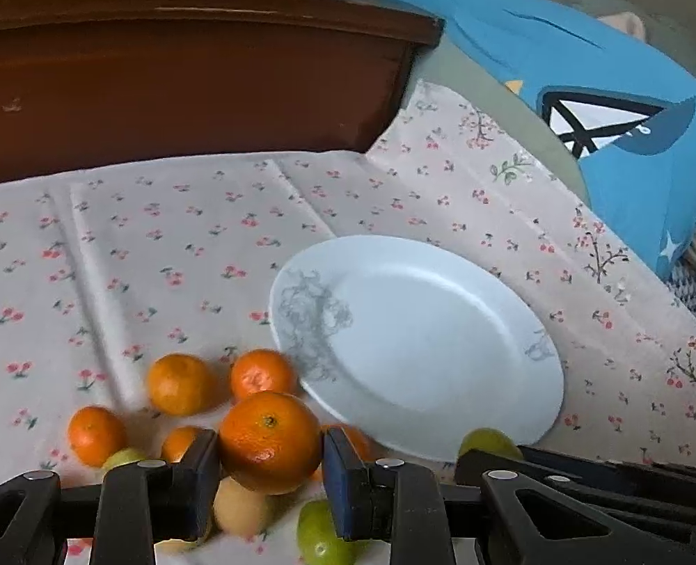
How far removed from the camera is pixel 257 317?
1.081ft

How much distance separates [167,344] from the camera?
291mm

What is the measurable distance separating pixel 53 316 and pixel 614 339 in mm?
414

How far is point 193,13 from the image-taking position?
0.357 m

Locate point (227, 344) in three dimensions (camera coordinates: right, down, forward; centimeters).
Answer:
(-7.2, 3.7, 30.5)

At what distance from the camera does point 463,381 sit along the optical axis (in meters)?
0.326

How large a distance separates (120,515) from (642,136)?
1.334 ft

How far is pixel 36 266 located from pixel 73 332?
7.1cm

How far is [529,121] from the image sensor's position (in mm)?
425

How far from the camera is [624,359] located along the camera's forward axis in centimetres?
38.3

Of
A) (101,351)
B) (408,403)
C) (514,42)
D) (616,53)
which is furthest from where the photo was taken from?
(514,42)

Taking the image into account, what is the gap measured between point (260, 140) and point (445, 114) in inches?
7.32

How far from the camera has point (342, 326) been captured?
33.7 centimetres

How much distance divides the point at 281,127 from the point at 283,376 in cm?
30.4

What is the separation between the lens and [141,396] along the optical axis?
256 millimetres

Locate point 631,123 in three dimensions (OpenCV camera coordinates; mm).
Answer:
(223, -124, 348)

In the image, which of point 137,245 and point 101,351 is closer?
point 101,351

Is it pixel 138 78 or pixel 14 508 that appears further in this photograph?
pixel 138 78

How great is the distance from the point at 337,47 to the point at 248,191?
0.547 ft

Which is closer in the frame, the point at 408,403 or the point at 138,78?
the point at 408,403

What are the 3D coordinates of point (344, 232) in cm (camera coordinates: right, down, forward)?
(-0.3, -4.2, 43.3)

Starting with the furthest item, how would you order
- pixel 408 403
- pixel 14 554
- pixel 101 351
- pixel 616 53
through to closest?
1. pixel 616 53
2. pixel 408 403
3. pixel 101 351
4. pixel 14 554

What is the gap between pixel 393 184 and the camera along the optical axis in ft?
1.727
